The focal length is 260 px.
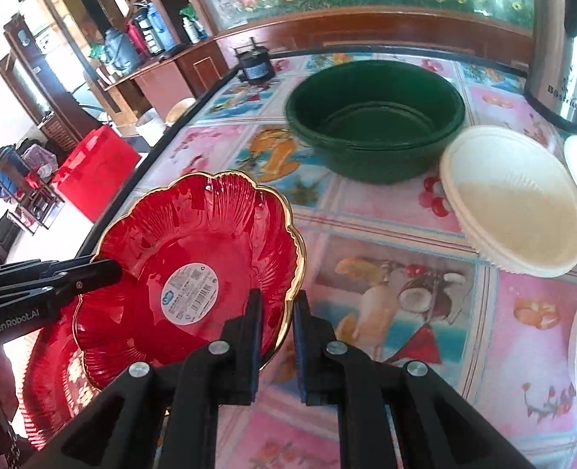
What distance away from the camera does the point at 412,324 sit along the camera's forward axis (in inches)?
6.28

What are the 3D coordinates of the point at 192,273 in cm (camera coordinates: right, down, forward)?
(-6.4, 2.6, 16.7)

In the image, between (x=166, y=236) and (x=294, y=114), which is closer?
(x=166, y=236)

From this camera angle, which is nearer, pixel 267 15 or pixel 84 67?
pixel 267 15

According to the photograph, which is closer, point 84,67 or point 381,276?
point 381,276

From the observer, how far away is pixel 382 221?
20.8 centimetres

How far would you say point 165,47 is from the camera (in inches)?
45.08

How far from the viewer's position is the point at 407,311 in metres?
0.165

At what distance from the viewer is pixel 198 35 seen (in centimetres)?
104.2

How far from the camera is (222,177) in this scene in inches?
6.78

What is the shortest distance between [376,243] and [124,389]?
0.620 ft

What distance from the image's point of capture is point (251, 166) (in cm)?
29.1

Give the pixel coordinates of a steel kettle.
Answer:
(562, 46)

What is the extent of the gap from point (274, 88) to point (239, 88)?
0.269ft

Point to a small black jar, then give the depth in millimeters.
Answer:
(254, 61), 389 millimeters

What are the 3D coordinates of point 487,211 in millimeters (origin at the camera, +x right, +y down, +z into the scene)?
(174, -18, 181)

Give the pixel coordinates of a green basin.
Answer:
[373,119]

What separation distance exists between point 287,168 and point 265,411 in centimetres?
22.6

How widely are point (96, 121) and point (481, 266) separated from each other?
4043 millimetres

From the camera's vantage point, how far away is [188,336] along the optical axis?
147 millimetres
